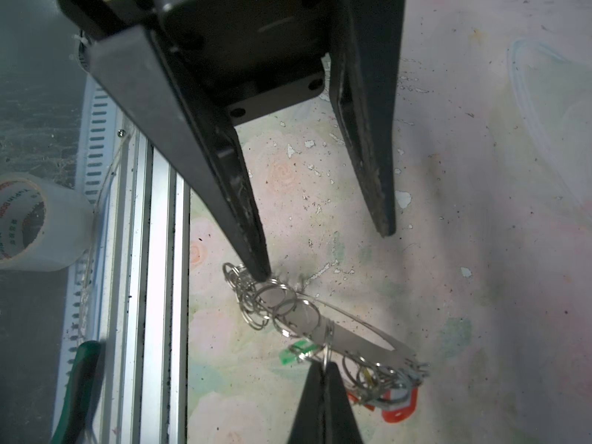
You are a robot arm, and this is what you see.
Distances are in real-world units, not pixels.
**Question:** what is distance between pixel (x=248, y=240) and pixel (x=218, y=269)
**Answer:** Measured in 3D, the distance from pixel (x=248, y=240) to pixel (x=218, y=269) is 205 mm.

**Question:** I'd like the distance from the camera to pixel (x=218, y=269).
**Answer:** The distance between the lens and pixel (x=218, y=269) is 288 mm.

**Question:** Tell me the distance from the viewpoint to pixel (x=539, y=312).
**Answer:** Seen from the camera, pixel (x=539, y=312) lies at a depth of 235 mm.

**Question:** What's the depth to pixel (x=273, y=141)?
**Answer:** The image puts pixel (x=273, y=141) at a depth of 313 mm.

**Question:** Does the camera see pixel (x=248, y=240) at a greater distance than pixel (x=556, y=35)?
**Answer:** No

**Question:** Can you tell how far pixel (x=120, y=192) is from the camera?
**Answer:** The z-distance from the camera to pixel (x=120, y=192) is 322 mm.

